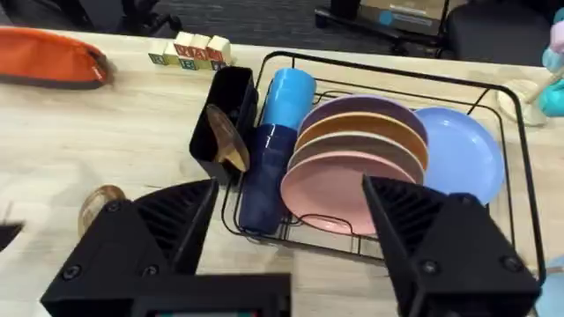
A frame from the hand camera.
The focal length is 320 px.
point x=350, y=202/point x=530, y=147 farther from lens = point x=530, y=147
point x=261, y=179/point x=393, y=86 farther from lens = point x=393, y=86
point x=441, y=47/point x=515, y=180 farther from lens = point x=441, y=47
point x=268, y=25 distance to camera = 1868 millimeters
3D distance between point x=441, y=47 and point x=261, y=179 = 1245 millimeters
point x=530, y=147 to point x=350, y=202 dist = 366 millimeters
